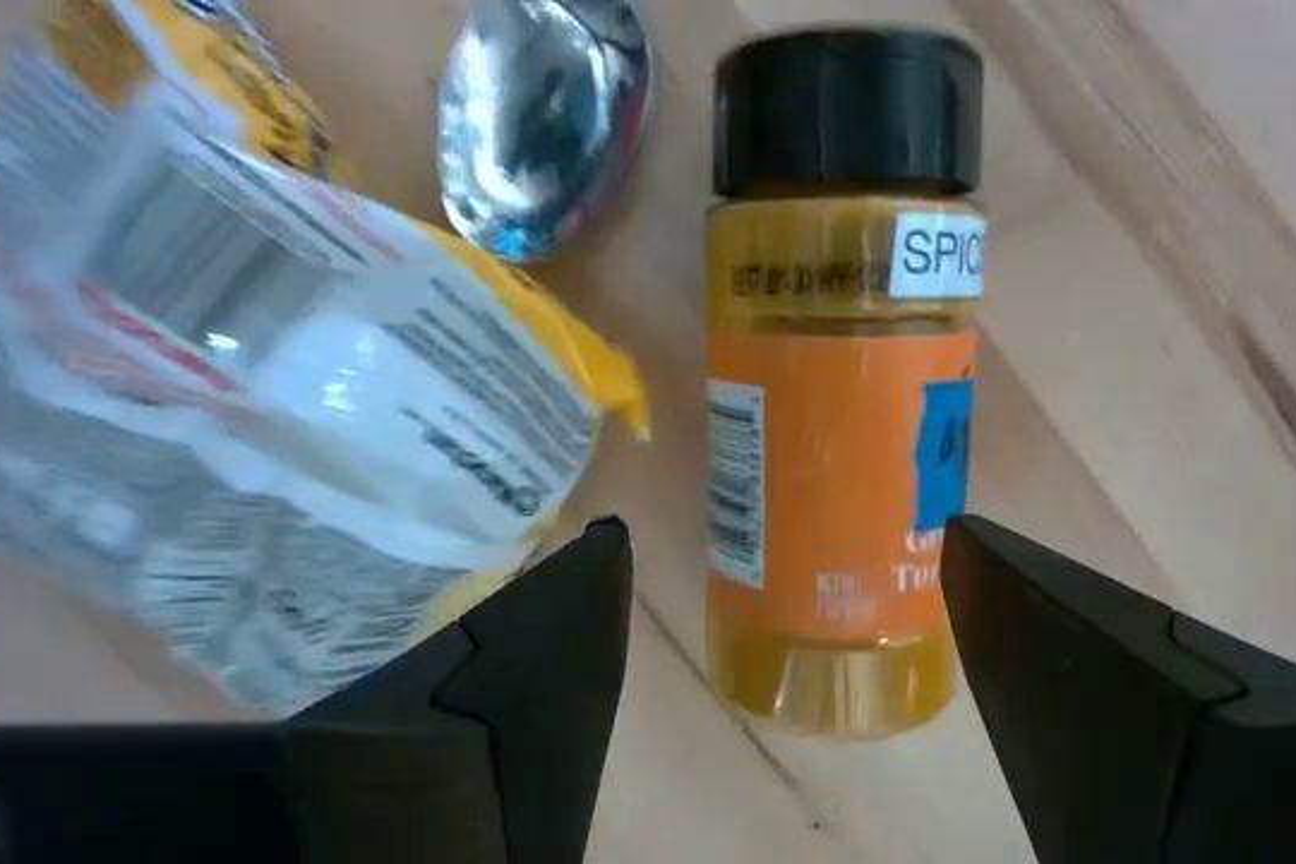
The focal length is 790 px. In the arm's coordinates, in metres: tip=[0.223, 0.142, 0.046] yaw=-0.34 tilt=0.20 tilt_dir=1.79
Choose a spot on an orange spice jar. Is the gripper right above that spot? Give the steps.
Orange spice jar: at (843, 382)
Spot straight below the gripper: (808, 528)
Error right in the picture ≈ 0.004 m
Error up in the picture ≈ 0.024 m
Picture right, in the arm's axes = (cos(yaw), sin(yaw)) = (cos(-0.34), sin(-0.34)) = (0.943, -0.333)
Picture up, in the arm's axes = (-sin(yaw), cos(yaw)) = (0.333, 0.943)
Move = error right · picture right + error up · picture up = 0.004 · (0.943, -0.333) + 0.024 · (0.333, 0.943) = (0.012, 0.021) m
New position = tip + move = (0.223, 0.142) + (0.012, 0.021) = (0.235, 0.163) m
Distance to move = √(0.012² + 0.021²) = 0.024 m
Lined up (within 0.02 m)? 0.024 ≥ 0.02, so no
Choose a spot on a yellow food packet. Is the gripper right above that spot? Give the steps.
Yellow food packet: at (253, 433)
Spot straight below the gripper: (808, 528)
Error right in the picture ≈ -0.086 m
Error up in the picture ≈ 0.015 m
Picture right, in the arm's axes = (cos(yaw), sin(yaw)) = (cos(-0.34), sin(-0.34)) = (0.943, -0.333)
Picture up, in the arm's axes = (-sin(yaw), cos(yaw)) = (0.333, 0.943)
Move = error right · picture right + error up · picture up = -0.086 · (0.943, -0.333) + 0.015 · (0.333, 0.943) = (-0.076, 0.043) m
New position = tip + move = (0.223, 0.142) + (-0.076, 0.043) = (0.147, 0.185) m
Distance to move = √((-0.076)² + 0.043²) = 0.087 m
Lined up (within 0.02 m)? 0.087 ≥ 0.02, so no
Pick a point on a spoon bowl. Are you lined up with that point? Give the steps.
Spoon bowl: at (543, 109)
Spot straight below the gripper: (808, 528)
Error right in the picture ≈ -0.048 m
Error up in the picture ≈ 0.068 m
Picture right, in the arm's axes = (cos(yaw), sin(yaw)) = (cos(-0.34), sin(-0.34)) = (0.943, -0.333)
Picture up, in the arm's axes = (-sin(yaw), cos(yaw)) = (0.333, 0.943)
Move = error right · picture right + error up · picture up = -0.048 · (0.943, -0.333) + 0.068 · (0.333, 0.943) = (-0.023, 0.080) m
New position = tip + move = (0.223, 0.142) + (-0.023, 0.080) = (0.200, 0.222) m
Distance to move = √((-0.023)² + 0.080²) = 0.083 m
Lined up (within 0.02 m)? 0.083 ≥ 0.02, so no
